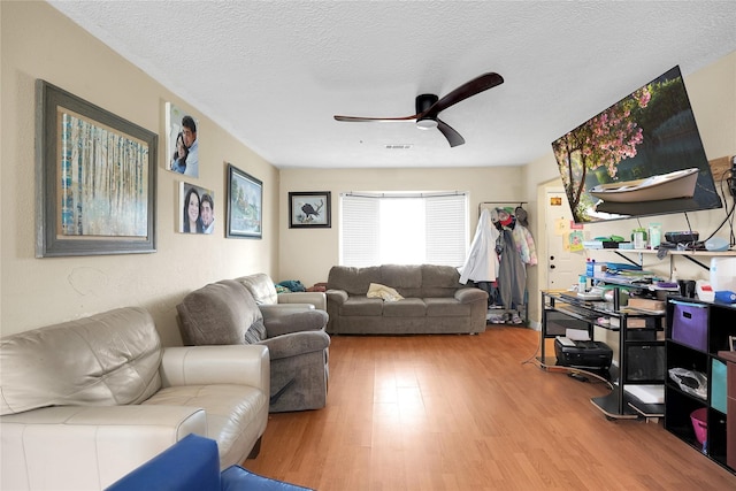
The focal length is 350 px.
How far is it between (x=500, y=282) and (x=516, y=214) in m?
1.06

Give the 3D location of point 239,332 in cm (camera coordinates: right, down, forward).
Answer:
(-92, 63, 248)

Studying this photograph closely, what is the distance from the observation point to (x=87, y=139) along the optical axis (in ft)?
6.08

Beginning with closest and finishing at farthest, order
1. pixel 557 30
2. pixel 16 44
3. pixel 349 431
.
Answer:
pixel 16 44 < pixel 557 30 < pixel 349 431

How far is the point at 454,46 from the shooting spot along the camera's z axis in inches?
81.4

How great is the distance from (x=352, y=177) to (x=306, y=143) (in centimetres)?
157

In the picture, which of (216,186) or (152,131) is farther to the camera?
(216,186)

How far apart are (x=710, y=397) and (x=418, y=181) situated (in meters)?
4.26

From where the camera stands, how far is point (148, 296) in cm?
240

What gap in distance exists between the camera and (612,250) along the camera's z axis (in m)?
3.06

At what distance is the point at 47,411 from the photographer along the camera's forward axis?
1305 mm

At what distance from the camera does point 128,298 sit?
2.21m

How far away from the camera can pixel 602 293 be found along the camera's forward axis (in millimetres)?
3002

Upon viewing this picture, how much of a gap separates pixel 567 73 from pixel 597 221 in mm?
1427

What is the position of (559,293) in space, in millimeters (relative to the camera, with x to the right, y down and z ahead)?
(1867, 471, 3373)

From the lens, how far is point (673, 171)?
2225 mm

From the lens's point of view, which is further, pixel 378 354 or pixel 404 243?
pixel 404 243

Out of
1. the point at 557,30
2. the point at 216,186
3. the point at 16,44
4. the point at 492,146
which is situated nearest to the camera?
the point at 16,44

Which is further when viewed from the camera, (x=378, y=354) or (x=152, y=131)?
(x=378, y=354)

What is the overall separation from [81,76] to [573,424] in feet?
12.1

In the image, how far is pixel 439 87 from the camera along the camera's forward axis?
2.61 m

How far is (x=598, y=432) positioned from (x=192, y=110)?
3.92 metres

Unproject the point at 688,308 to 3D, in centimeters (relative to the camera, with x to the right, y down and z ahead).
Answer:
(200, 39, 216)
